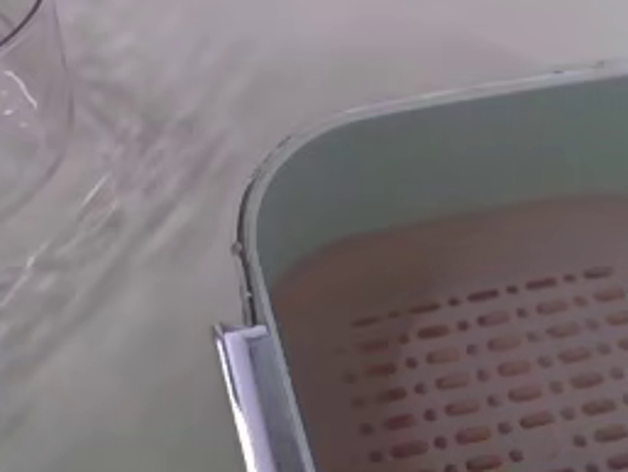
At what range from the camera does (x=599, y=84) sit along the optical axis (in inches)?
9.43

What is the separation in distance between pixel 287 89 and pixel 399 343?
0.117 metres

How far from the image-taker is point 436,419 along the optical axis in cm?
25.2

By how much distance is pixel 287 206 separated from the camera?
22.7 centimetres

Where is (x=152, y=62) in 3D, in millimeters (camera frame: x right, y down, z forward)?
(-59, -62, 342)

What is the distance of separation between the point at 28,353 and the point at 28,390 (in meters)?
0.012

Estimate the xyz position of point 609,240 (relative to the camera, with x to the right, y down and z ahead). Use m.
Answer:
(0.080, 0.001, 0.270)

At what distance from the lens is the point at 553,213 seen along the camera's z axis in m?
0.270

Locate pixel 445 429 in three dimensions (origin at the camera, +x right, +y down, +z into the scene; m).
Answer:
(0.033, 0.049, 0.251)

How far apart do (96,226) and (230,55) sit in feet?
0.281

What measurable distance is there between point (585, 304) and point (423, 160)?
6.4 cm

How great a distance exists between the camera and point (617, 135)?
0.823 ft

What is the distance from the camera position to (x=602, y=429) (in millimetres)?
252

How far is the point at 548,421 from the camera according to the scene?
0.832 feet

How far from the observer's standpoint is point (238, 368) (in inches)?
7.24

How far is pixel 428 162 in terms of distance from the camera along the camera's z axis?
0.796ft

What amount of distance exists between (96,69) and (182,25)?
1.47 inches
